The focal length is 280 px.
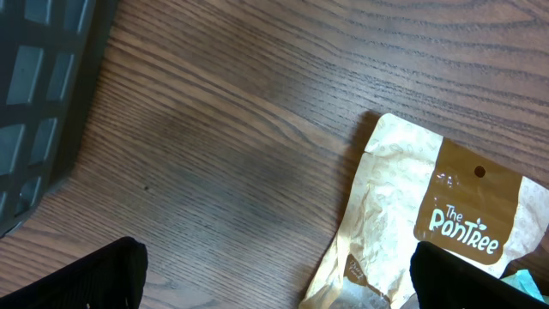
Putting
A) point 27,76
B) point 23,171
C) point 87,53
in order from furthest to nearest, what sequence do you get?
point 87,53 > point 23,171 > point 27,76

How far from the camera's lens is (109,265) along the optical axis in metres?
0.08

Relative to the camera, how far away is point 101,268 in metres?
0.07

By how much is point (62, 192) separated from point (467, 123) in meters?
0.30

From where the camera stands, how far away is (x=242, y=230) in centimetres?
21.5

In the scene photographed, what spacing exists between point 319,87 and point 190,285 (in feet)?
0.61

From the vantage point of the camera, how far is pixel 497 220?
0.18m

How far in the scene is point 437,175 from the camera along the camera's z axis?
0.17 m

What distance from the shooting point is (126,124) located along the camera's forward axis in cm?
20.0

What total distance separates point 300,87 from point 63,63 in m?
0.14

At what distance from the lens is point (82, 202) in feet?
0.70

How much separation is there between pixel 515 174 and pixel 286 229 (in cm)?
16.4

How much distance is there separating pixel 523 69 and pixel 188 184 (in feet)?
0.81

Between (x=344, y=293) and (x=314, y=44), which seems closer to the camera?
(x=314, y=44)

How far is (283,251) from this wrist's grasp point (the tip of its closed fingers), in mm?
129

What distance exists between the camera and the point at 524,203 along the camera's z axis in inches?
7.42

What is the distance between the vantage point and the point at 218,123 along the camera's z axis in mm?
198

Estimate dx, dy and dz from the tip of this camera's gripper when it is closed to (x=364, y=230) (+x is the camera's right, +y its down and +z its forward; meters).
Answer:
(0.059, 0.015, 0.084)

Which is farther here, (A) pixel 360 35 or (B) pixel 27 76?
(A) pixel 360 35

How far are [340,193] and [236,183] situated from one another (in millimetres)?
77

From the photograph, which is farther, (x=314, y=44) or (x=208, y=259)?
(x=208, y=259)

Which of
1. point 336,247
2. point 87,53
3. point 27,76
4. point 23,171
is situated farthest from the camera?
point 336,247

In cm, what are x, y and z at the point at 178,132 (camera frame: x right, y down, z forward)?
(-7.0, -1.7, 20.0)

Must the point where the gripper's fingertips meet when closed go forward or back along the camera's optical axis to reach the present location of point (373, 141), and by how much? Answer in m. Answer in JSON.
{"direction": "forward", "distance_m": 0.080}

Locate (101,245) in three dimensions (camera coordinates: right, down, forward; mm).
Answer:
(-139, 72, 221)

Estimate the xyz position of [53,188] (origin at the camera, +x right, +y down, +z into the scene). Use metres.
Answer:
(-0.165, 0.024, 0.205)

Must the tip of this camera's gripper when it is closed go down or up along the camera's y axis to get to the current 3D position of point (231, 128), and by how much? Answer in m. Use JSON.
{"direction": "up", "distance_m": 0.053}
